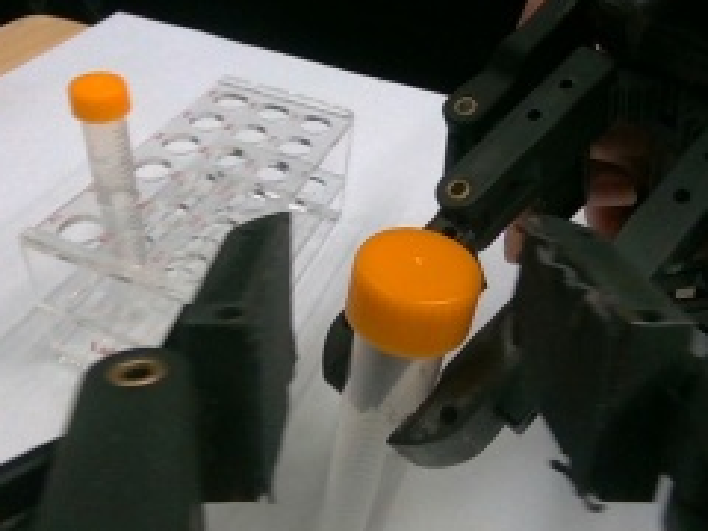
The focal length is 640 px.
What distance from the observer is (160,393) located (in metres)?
0.068

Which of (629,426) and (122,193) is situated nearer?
(629,426)

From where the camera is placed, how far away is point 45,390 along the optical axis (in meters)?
0.275

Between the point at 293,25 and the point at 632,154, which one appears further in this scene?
the point at 293,25

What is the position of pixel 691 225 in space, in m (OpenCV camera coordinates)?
(0.061, -0.007, 0.116)

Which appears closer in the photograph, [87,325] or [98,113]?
[98,113]

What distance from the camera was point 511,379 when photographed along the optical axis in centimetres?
12.1

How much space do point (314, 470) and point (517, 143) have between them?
0.169 meters

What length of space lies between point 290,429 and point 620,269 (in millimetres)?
212

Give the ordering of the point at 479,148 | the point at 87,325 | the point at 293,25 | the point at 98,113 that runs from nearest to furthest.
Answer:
the point at 479,148 → the point at 98,113 → the point at 87,325 → the point at 293,25

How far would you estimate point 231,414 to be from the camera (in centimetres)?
7.8

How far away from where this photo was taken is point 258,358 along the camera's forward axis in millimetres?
77

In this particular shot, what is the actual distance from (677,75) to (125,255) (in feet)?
0.628

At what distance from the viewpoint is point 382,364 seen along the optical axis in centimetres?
10.8

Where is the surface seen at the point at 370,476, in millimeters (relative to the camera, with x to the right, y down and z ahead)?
(3, 42, 129)

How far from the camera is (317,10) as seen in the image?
3.239 feet

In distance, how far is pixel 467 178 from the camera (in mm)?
142

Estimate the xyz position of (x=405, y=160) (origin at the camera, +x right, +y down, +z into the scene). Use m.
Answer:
(0.035, -0.071, 0.433)

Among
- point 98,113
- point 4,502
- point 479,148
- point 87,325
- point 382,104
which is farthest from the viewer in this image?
point 382,104

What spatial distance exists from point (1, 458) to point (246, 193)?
5.65 inches

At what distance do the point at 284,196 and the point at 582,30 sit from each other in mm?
156

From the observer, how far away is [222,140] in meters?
0.304

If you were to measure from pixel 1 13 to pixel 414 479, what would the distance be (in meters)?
1.488
